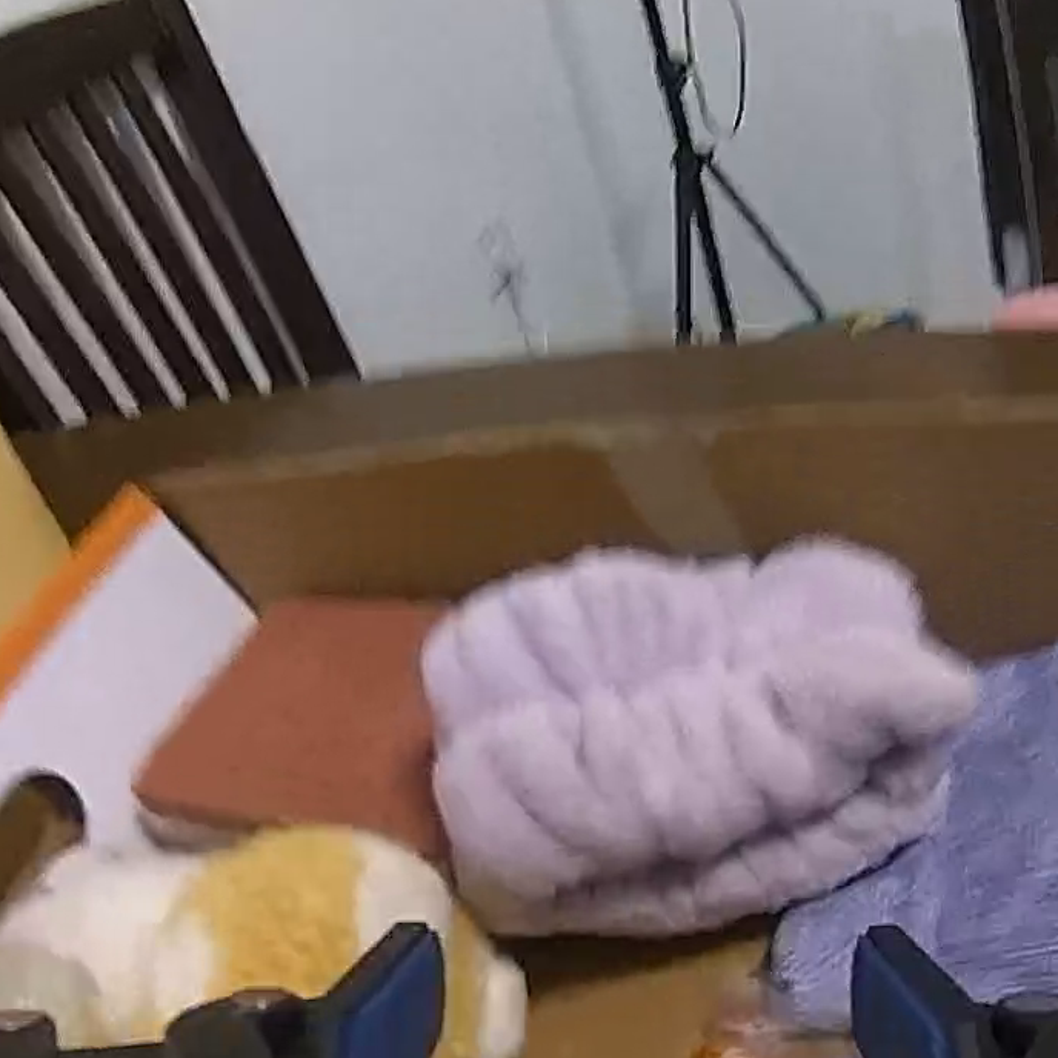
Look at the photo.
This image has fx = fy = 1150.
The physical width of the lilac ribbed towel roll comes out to 96 mm.
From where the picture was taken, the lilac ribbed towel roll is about 197 mm away.
